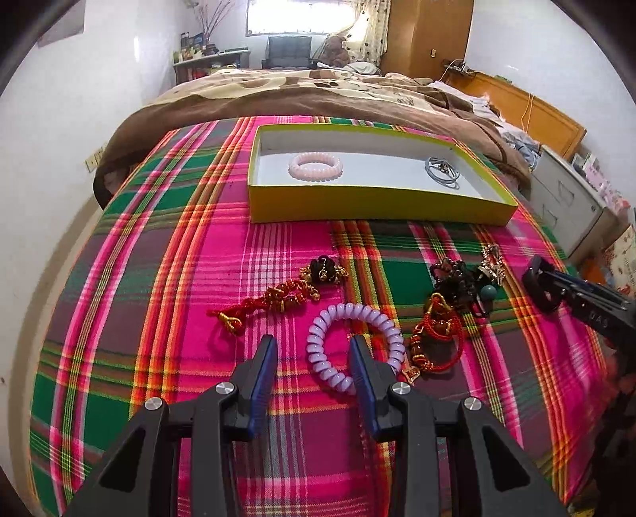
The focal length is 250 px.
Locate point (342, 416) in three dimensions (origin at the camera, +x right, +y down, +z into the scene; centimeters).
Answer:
(1.3, 6.8, 10.7)

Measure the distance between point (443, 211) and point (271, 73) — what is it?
1.46 metres

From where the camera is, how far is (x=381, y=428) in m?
0.07

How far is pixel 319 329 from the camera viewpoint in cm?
13.1

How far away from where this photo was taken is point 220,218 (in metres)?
0.18

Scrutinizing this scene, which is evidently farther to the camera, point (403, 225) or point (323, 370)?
point (403, 225)

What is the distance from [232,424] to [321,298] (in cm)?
9.5

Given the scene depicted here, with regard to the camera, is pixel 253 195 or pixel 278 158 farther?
pixel 278 158

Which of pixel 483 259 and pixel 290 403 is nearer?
pixel 290 403

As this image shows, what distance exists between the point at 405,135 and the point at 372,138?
4.9 cm

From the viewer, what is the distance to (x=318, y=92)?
69.4 centimetres

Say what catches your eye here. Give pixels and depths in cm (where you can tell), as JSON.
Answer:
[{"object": "pink beaded bracelet", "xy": [315, 166]}, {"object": "shallow yellow cardboard box", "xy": [373, 207], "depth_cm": 18.2}, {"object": "lilac spiral hair tie", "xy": [316, 339]}]

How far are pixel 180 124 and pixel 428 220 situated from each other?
2.328ft

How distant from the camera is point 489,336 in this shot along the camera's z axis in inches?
5.37

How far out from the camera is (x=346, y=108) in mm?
621

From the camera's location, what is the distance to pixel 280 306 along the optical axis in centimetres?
13.8

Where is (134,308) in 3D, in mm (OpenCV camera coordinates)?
(-120, 20, 129)

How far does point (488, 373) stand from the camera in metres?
0.12
